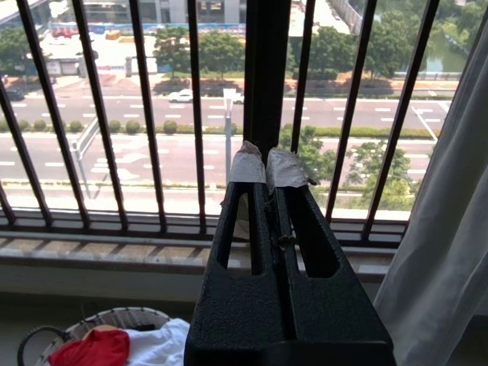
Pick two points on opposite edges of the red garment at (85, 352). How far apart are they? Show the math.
Actual size ≈ 15.7 cm
Endpoints: (55, 352), (128, 352)
Size in pixels = 128 - 55 = 73 px
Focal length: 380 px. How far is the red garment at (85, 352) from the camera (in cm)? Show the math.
Depth = focal length × actual size / size in pixels = 380 × 15.7 / 73 = 81.7 cm
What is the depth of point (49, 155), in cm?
111.1
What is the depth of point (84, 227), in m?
1.211
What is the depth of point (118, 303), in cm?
131.8
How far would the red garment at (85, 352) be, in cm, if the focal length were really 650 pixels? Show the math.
Depth = focal length × actual size / size in pixels = 650 × 15.7 / 73 = 139.8 cm
